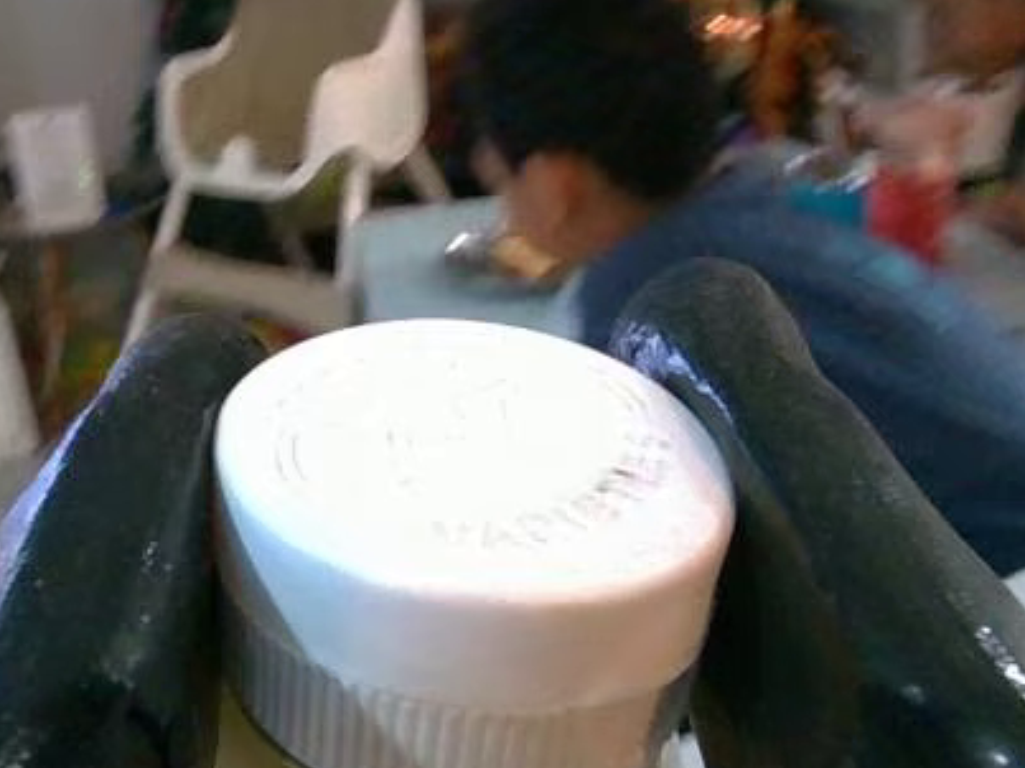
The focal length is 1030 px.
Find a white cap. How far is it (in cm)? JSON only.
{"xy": [479, 520], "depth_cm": 6.4}
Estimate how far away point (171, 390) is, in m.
0.077
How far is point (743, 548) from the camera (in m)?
0.068
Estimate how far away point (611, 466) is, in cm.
7.0
